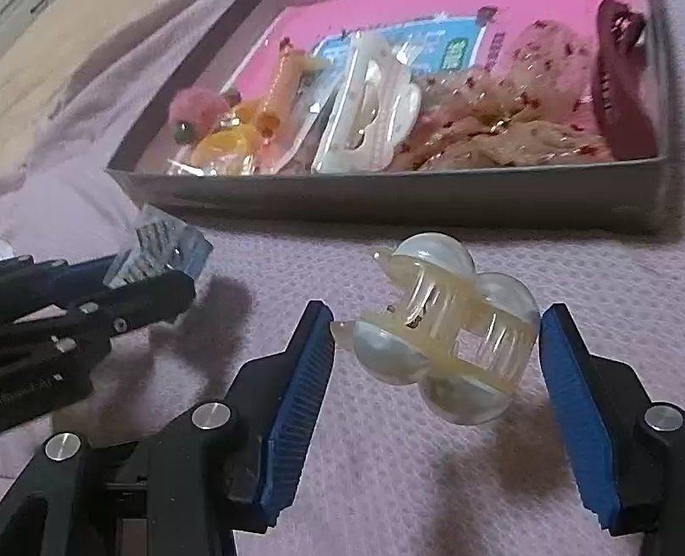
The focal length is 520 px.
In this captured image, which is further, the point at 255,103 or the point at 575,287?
the point at 255,103

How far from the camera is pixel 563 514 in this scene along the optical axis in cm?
14.0

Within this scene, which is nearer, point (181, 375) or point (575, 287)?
point (575, 287)

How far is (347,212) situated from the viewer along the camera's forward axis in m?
0.23

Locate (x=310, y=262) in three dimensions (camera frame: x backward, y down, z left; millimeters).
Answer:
(-236, -7, 14)

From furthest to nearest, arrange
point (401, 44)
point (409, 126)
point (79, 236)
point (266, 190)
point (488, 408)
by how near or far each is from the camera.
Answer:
point (79, 236) → point (401, 44) → point (266, 190) → point (409, 126) → point (488, 408)

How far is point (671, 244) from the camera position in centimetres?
16.5

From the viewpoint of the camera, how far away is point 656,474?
63 mm

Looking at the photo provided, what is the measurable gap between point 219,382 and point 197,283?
5.9cm

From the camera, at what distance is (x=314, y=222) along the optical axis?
0.810ft

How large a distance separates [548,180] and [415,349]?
3.76 inches

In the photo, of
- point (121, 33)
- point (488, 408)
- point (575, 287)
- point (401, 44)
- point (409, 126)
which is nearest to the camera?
point (488, 408)

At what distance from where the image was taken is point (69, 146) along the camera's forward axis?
44.9 cm

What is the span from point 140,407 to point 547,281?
0.19m

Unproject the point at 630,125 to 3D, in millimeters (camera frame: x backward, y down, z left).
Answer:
(-168, -55, -108)

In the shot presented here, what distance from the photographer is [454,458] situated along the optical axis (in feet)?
0.54

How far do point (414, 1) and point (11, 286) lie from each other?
309 millimetres

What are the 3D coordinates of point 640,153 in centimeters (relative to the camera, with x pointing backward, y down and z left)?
(-16.6, -4.4, -11.0)

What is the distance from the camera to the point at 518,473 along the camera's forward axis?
153mm

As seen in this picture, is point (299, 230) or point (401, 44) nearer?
point (299, 230)

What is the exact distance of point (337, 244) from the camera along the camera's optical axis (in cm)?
23.4

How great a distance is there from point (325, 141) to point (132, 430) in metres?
0.16

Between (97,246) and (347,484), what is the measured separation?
0.775 ft
